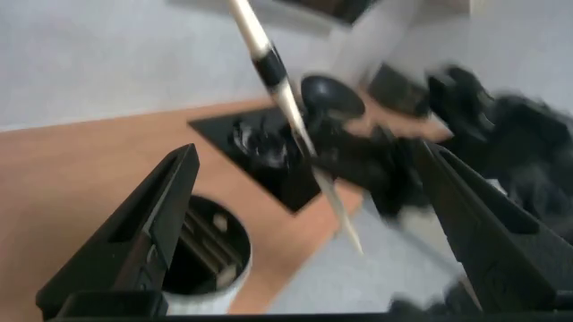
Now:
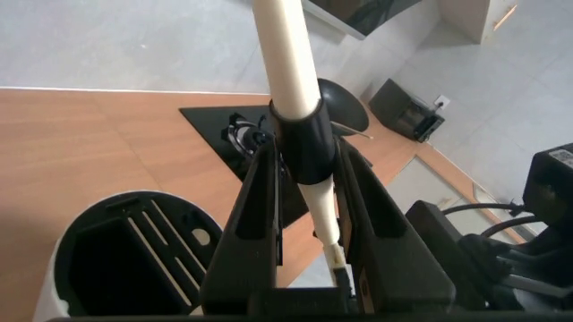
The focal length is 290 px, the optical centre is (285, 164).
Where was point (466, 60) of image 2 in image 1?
[458, 31]
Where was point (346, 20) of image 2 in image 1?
[332, 13]
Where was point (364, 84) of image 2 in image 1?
[361, 71]
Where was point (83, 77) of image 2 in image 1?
[99, 107]
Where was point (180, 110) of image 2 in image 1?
[189, 123]
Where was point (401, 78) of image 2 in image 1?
[395, 59]
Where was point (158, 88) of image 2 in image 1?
[165, 106]
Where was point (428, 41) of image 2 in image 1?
[417, 19]
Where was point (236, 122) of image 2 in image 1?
[240, 126]
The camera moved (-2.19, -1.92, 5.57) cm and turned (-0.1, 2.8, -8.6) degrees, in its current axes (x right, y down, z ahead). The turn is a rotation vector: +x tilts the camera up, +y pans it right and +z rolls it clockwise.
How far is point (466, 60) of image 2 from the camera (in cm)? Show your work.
In image 1: (458, 31)
Lens distortion: small
Corrected for the turn = (458, 31) rotated by (0.1, -2.8, 8.6) degrees = (457, 60)
Parallax in x = 457 − 466 = -9 px, too small to triangulate
Depth by eye ≈ 166.5 cm
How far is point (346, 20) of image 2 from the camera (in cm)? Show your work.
In image 1: (332, 13)
Lens distortion: small
Corrected for the turn = (332, 13) rotated by (0.1, -2.8, 8.6) degrees = (339, 21)
Parallax in x = 339 − 346 = -7 px, too small to triangulate
Depth by eye ≈ 94.0 cm
